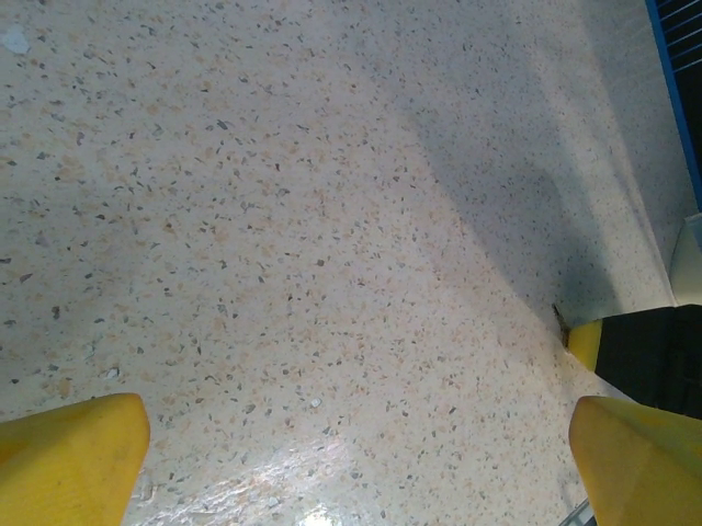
Relative to the camera, the surface at (x=271, y=297) sits at a depth of 18.4 cm.
Relative to the camera, the surface at (x=569, y=54) sits at a depth of 38.6 cm.
Relative to the camera, the surface at (x=182, y=362) sits at a depth of 15.9 cm.
Relative to the camera, the surface at (x=393, y=98) sits at a depth of 24.6 cm.
Relative to the camera, the surface at (x=139, y=323) sits at a depth of 15.3 cm.
